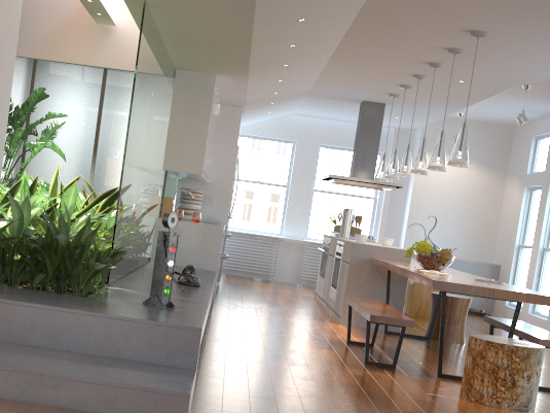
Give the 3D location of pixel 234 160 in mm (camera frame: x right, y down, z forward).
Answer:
(-505, -575, 11451)

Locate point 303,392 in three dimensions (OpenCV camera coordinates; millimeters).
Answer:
(167, 1075, 5260)

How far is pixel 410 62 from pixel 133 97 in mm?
3374

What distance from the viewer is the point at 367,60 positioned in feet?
28.5

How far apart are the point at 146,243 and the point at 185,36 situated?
6.91 feet

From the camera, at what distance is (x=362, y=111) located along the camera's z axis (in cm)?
1146

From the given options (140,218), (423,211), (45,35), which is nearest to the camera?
(140,218)

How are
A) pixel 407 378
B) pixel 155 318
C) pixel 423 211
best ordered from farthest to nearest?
pixel 423 211 > pixel 407 378 > pixel 155 318

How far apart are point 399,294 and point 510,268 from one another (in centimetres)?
406

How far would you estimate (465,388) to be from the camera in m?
5.92

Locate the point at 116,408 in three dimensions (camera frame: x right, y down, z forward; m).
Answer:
(-0.71, 0.90, 4.00)

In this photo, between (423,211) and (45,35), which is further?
(423,211)

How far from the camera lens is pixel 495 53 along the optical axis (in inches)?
303

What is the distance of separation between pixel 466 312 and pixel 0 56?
5.50 meters

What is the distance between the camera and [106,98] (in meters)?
9.56

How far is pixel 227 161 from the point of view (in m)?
11.4

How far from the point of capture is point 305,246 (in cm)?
1409

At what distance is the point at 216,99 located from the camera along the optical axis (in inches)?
388

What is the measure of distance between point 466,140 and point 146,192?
2623 mm

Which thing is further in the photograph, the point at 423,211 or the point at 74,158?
the point at 423,211

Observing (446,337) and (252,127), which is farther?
(252,127)

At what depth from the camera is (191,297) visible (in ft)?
20.0

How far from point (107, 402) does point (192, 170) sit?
200 inches
